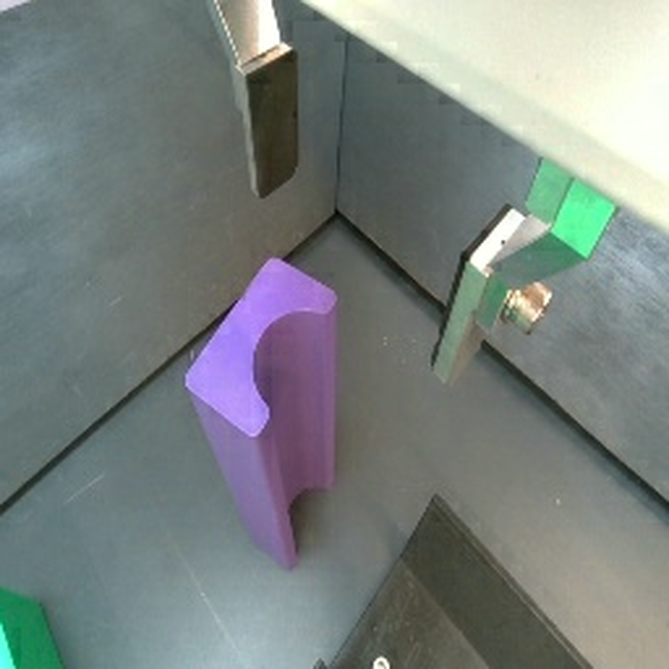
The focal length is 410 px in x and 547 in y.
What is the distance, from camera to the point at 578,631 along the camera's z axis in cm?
24.8

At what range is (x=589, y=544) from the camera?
0.887ft

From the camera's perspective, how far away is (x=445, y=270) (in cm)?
35.2

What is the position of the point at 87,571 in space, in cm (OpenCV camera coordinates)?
(-15.7, 11.5, 26.6)

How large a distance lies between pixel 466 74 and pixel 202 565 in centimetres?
26.8

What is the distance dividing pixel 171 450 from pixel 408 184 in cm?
26.2

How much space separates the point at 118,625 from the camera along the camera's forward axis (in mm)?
251

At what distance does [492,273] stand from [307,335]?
3.47 inches

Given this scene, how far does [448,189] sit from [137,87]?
0.257 meters

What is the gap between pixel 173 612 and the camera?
25.5 cm

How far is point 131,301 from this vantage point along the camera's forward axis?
315 millimetres

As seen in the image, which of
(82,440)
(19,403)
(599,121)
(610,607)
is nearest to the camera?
(599,121)

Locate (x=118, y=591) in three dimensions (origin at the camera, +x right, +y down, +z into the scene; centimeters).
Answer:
(-13.3, 12.3, 26.0)

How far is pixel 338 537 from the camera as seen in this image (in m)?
0.275

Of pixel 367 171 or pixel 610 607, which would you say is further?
pixel 367 171

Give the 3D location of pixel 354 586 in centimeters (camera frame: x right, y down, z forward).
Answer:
(1.7, 12.0, 26.1)

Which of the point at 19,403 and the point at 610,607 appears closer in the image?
the point at 610,607

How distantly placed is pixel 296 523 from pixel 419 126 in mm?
273

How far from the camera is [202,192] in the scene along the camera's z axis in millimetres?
338

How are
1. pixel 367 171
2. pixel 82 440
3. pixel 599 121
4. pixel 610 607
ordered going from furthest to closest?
1. pixel 367 171
2. pixel 82 440
3. pixel 610 607
4. pixel 599 121

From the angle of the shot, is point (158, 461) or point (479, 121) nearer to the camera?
point (158, 461)

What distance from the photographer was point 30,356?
0.927ft

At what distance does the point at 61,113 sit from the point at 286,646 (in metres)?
0.308
